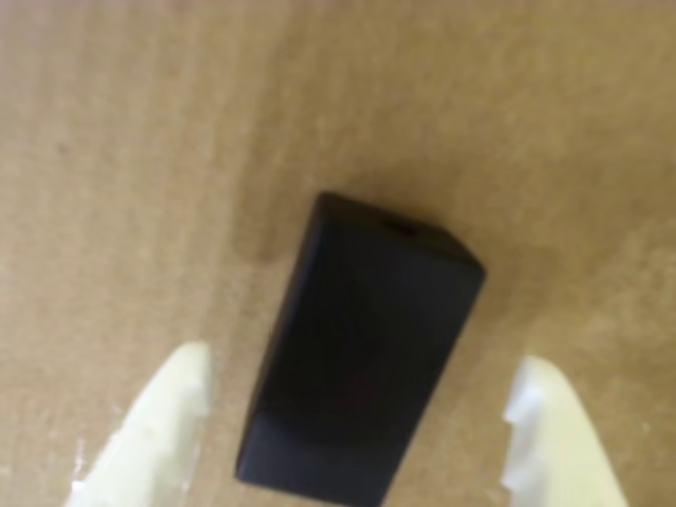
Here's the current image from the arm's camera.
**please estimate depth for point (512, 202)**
4.9 inches

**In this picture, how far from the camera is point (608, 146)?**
4.8 inches

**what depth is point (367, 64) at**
4.6 inches

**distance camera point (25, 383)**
5.0 inches

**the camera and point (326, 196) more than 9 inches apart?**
no

